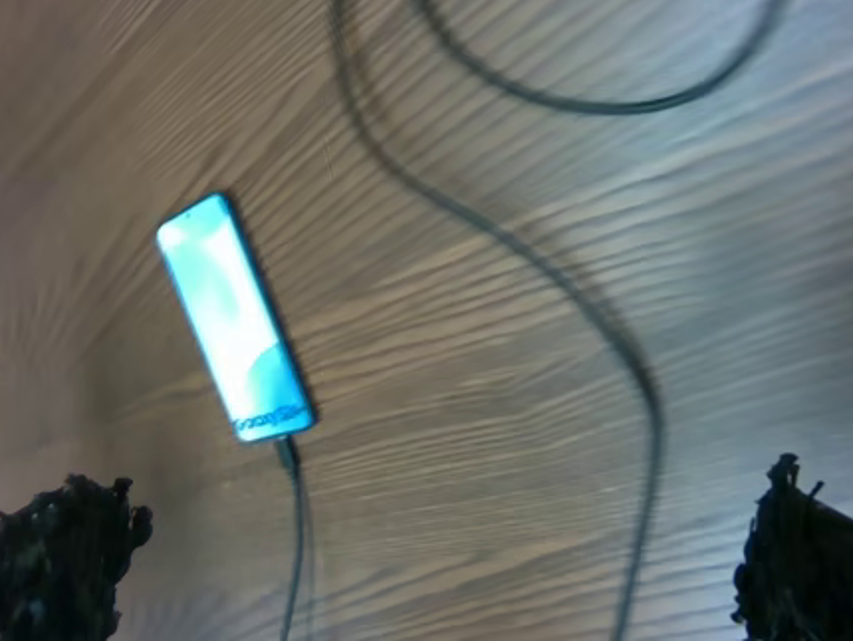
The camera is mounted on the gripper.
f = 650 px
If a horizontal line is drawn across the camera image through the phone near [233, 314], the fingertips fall below it.
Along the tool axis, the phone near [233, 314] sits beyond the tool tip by 29 cm.
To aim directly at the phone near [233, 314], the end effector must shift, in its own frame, down.
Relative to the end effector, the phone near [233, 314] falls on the left.
